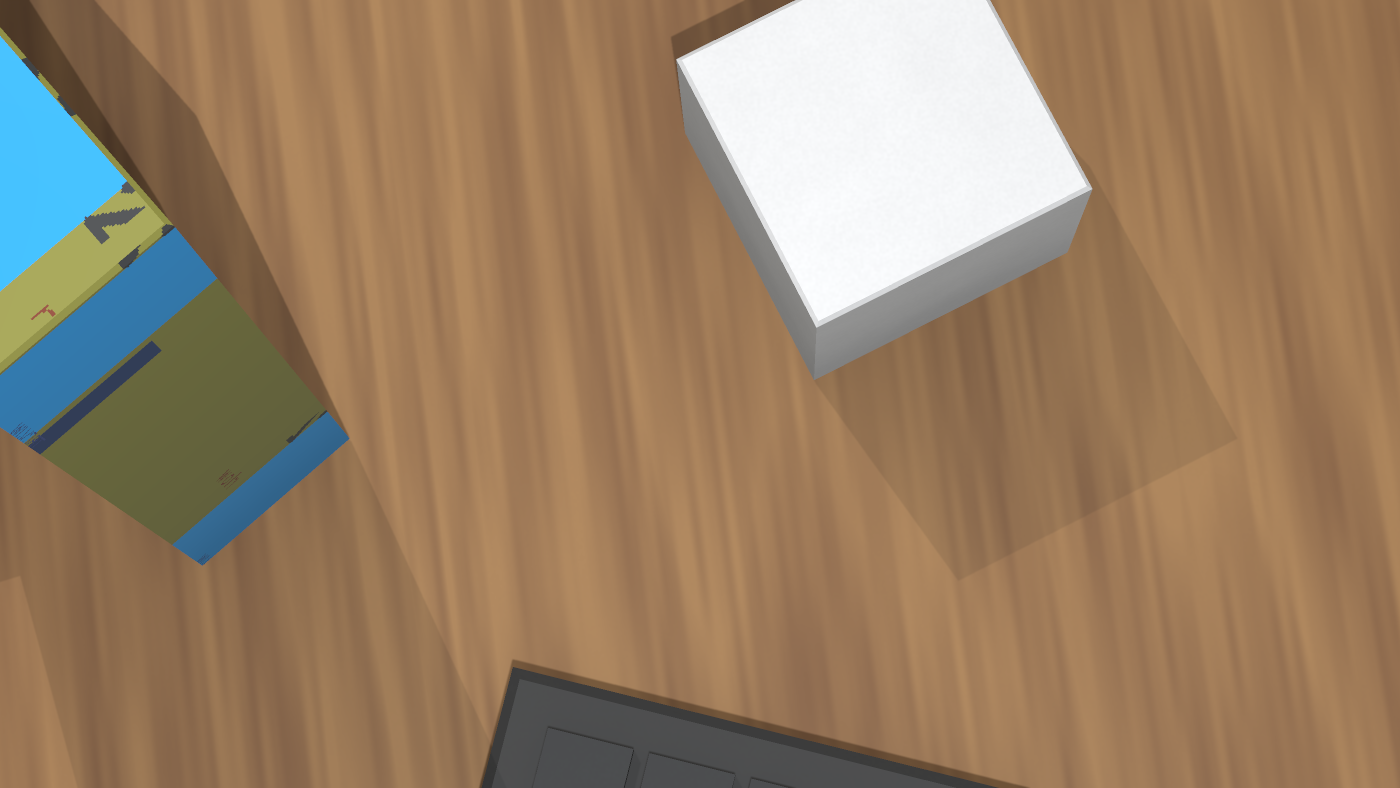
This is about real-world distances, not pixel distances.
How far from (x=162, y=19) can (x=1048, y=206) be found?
18.2 cm

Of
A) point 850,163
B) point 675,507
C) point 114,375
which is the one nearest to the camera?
point 114,375

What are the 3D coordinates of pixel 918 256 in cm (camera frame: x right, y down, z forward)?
(3.8, -2.4, 57.8)

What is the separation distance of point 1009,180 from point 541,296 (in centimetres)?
10.2

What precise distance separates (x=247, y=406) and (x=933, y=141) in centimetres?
12.8

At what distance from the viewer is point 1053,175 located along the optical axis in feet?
1.90

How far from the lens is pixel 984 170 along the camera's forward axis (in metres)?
0.58

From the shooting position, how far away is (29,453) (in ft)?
2.07

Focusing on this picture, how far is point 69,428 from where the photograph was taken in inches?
19.29

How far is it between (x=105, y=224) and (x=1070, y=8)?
0.824 ft

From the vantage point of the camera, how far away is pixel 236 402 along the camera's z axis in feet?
1.80

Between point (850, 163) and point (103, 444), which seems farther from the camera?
point (850, 163)

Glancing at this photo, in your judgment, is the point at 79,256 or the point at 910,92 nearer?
the point at 79,256

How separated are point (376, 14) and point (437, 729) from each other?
139 mm

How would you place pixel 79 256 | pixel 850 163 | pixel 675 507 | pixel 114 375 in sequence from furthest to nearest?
pixel 675 507
pixel 850 163
pixel 114 375
pixel 79 256

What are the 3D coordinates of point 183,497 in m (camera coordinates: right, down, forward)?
(-0.089, 0.018, 0.573)

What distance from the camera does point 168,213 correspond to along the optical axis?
0.64 metres

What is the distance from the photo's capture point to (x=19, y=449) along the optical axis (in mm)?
632

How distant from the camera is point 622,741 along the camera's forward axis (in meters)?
0.61

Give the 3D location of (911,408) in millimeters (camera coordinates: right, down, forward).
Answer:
(40, 3, 629)

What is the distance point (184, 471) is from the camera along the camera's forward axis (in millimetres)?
559

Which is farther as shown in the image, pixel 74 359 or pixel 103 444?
pixel 103 444

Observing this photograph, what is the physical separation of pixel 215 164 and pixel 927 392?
0.14m
